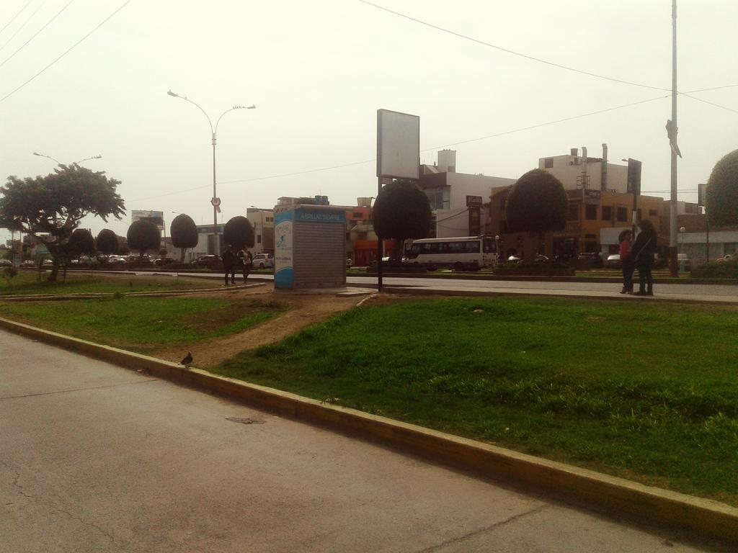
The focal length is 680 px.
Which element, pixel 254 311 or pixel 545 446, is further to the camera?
pixel 254 311

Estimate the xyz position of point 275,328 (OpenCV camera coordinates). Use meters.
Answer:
(-1.72, 0.96, 12.55)

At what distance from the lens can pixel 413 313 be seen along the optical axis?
11734mm

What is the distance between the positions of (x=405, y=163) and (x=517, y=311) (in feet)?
25.4

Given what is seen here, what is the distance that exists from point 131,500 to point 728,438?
179 inches

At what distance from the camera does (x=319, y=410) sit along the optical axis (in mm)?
7348

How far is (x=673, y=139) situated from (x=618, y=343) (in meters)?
23.2

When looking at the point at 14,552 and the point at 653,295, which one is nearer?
the point at 14,552

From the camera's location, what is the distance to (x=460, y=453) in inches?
227

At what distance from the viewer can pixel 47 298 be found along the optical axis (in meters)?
25.2

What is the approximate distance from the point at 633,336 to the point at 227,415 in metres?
5.05

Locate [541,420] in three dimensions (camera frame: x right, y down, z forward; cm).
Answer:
(159, 132, 627)

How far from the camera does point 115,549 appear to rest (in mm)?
4059

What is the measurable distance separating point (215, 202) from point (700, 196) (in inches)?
1375

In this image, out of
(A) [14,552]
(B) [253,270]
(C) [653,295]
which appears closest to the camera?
(A) [14,552]

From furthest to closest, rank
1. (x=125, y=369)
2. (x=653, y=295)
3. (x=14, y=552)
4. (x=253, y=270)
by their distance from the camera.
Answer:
(x=253, y=270) → (x=653, y=295) → (x=125, y=369) → (x=14, y=552)

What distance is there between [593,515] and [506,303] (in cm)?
735

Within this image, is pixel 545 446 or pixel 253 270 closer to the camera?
pixel 545 446

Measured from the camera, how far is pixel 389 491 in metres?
5.16

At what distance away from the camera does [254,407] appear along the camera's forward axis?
8.22 metres

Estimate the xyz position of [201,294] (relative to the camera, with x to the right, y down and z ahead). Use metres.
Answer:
(-5.21, 0.57, 21.20)

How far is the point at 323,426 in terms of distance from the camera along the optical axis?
7168 mm

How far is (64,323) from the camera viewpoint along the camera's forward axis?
1700cm
